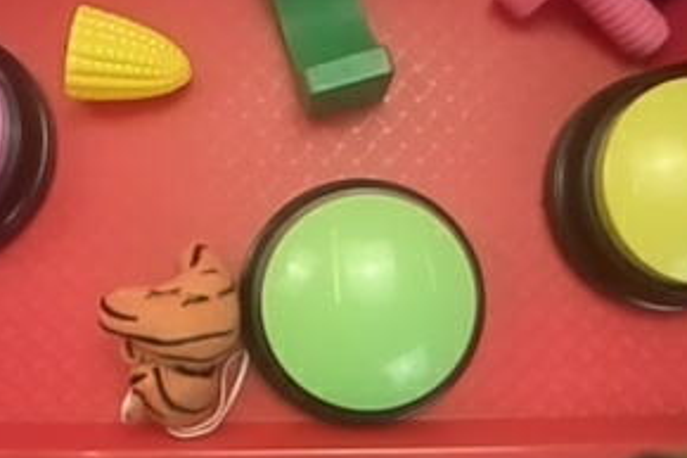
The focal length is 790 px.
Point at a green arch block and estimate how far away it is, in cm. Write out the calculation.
Position in the image: (320, 8)
Edges: (280, 28), (362, 3)
Size in pixels = sqrt((362 - 280)^2 + (28 - 3)^2) = 86 px
Physical size: about 3.1 cm
Distance from the camera = focal length * physical size / size in pixels = 790 * 3.1 / 86 = 28.5 cm
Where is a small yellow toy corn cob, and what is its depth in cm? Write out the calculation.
Position in the image: (124, 55)
Edges: (67, 53), (185, 53)
Size in pixels = 185 - 67 = 118 px
Physical size: about 4.0 cm
Distance from the camera = focal length * physical size / size in pixels = 790 * 4.0 / 118 = 26.8 cm
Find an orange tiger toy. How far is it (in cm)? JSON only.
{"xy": [178, 338], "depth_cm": 24.5}
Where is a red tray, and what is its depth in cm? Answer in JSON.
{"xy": [34, 397], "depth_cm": 28.5}
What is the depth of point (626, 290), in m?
0.280
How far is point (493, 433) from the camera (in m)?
0.281
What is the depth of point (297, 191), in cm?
28.8
